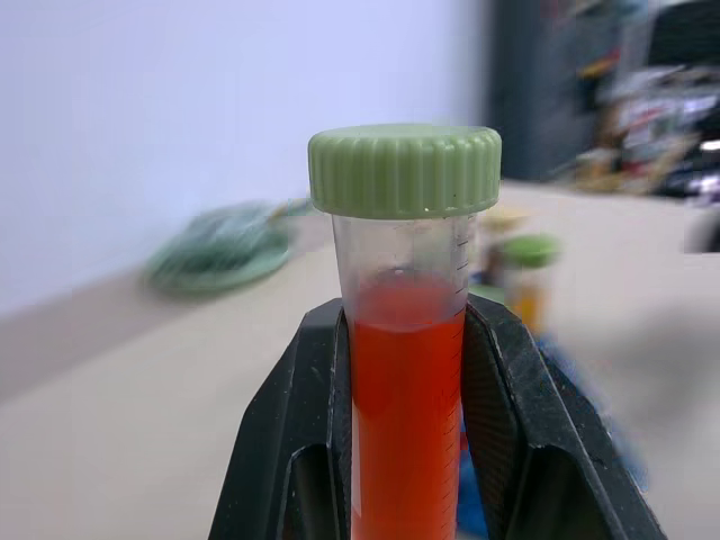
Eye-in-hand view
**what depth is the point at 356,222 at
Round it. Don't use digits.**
Seven centimetres.

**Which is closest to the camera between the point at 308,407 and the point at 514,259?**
The point at 308,407.

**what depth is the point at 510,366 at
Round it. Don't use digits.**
Seven centimetres.

